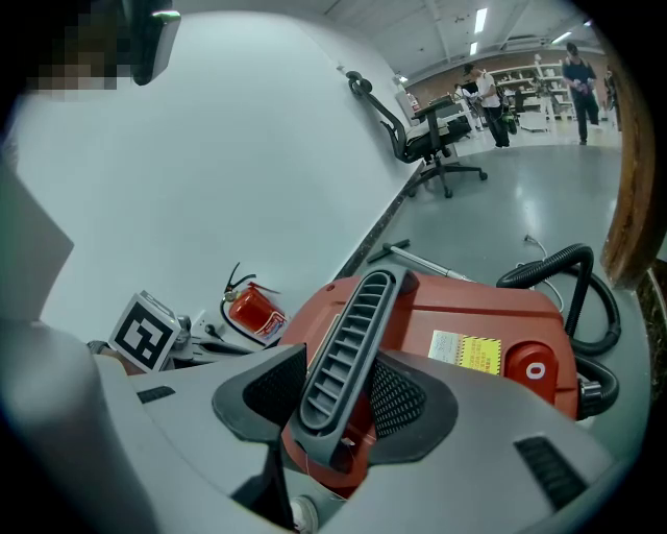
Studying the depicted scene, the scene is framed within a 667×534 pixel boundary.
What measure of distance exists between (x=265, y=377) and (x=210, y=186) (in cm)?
65.9

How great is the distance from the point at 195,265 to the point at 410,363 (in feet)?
2.085

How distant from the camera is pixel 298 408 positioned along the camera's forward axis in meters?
0.077

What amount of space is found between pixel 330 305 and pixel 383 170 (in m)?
1.288

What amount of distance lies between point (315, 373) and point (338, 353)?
0.020 meters

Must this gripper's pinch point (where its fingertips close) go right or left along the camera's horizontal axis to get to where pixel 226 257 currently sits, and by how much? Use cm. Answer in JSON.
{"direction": "left", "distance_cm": 38.7}

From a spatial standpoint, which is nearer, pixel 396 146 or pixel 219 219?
pixel 219 219

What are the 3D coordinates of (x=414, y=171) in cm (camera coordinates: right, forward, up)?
(88.4, 149.3, 108.6)

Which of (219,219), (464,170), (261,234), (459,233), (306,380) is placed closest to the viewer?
(306,380)

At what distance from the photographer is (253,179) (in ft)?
1.760

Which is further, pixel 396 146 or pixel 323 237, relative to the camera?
pixel 396 146

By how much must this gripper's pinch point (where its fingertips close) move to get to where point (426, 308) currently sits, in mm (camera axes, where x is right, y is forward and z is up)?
(78, 4, 22)

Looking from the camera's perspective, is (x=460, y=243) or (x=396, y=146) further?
(x=396, y=146)

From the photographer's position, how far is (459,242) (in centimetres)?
64.6

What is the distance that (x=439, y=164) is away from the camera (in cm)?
102.7

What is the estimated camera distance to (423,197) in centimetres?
114.7

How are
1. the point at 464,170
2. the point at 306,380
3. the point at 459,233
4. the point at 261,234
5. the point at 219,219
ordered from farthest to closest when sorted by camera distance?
the point at 464,170
the point at 459,233
the point at 261,234
the point at 219,219
the point at 306,380

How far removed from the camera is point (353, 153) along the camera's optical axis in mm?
878

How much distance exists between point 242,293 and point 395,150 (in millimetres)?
1412

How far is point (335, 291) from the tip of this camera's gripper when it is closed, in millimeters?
71

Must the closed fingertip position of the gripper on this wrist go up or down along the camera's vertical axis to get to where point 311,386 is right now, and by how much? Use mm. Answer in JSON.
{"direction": "down", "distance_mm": 19}

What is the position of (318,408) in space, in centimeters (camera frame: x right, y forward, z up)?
(-1.0, 7.2, -8.0)

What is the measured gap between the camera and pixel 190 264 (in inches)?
16.60

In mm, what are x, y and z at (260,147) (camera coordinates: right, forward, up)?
(-318, 529, 509)

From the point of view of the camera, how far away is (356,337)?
96 millimetres

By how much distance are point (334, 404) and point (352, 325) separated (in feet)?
0.164

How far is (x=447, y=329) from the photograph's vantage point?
3.63 inches
